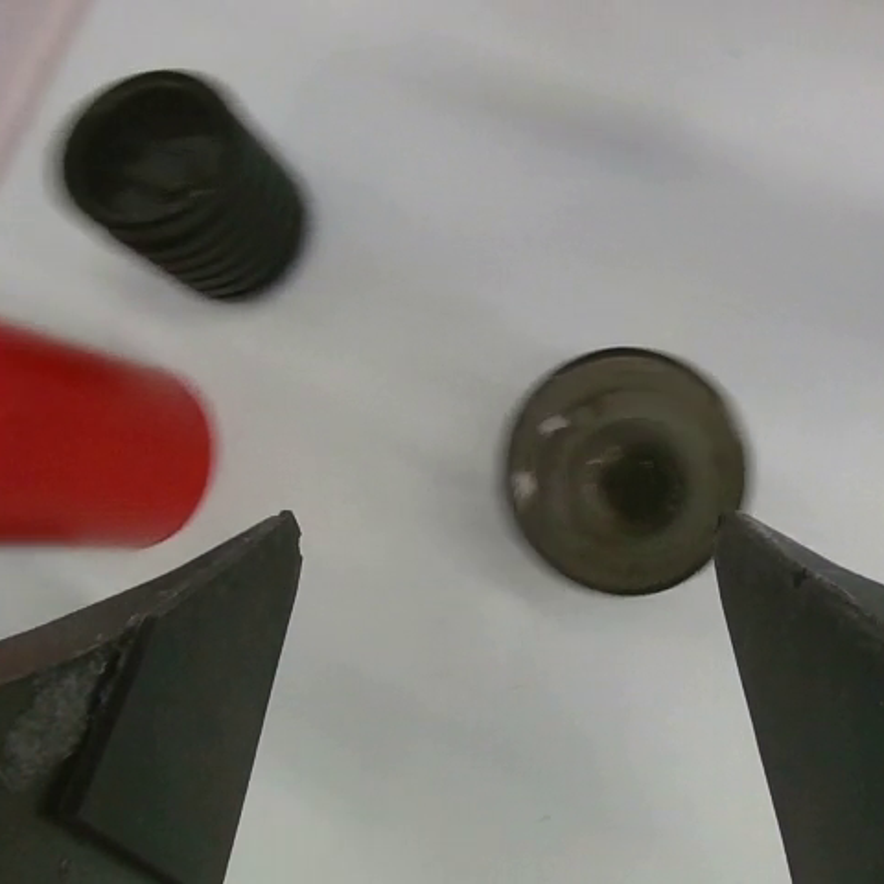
L/R offset to the red cup from the tips in cm? Tell me briefly. Answer: Should be 18.7 centimetres to the left.
Tell me how far into the scene the red cup sits, measured from the camera. Measure in cm. Tell me briefly. Answer: Around 30.4 centimetres.
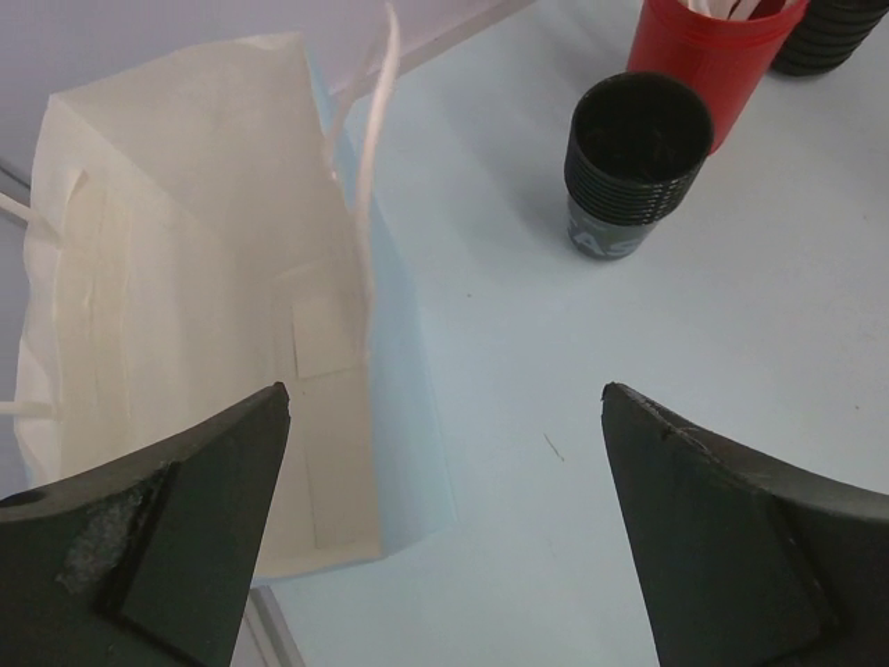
L/R offset to the red cup from the tips in cm? Tell me briefly. Answer: Should be 18.9 centimetres to the right.
Tell me how far into the scene the red cup sits, measured from the camera. Measure in cm. Tell me briefly. Answer: Around 37.1 centimetres.
